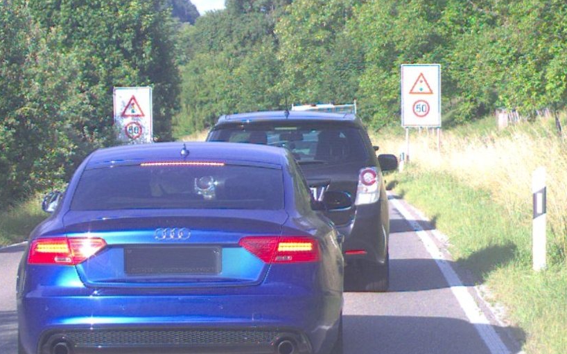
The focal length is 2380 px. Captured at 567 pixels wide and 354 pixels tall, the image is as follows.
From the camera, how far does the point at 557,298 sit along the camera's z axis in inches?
725

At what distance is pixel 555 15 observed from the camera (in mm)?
48267

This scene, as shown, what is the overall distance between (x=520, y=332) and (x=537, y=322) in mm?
335

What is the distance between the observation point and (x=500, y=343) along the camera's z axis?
1625cm

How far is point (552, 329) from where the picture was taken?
55.4 feet

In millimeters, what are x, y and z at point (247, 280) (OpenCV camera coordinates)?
(-188, 543, 12580)

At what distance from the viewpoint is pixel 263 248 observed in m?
12.6

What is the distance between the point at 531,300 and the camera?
19293 mm

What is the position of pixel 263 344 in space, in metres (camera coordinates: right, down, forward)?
(-0.10, 0.88, 12.56)

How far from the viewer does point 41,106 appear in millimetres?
55204

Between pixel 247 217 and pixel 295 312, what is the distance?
1.98 feet

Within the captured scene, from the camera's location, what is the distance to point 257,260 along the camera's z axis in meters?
12.6

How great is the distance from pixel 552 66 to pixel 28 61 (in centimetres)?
1187

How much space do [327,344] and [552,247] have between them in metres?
11.3

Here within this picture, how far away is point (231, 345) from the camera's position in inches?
494

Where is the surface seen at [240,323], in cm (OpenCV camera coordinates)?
(-22, 76, 1246)
